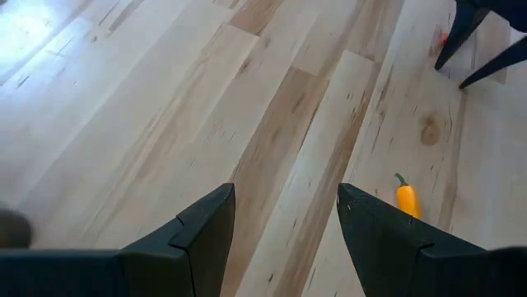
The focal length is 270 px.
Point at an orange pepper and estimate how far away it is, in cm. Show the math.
Pixel: (407, 195)
Edge pixels: (397, 198), (416, 193)
Apparent span = sqrt((416 - 397)**2 + (198 - 193)**2) = 20 px
True span ~ 1.6 cm
Depth = focal length * true span / apparent span = 270 * 1.6 / 20 = 21.6 cm
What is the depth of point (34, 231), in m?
0.198
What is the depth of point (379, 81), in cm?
27.8
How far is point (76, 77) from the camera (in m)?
0.249
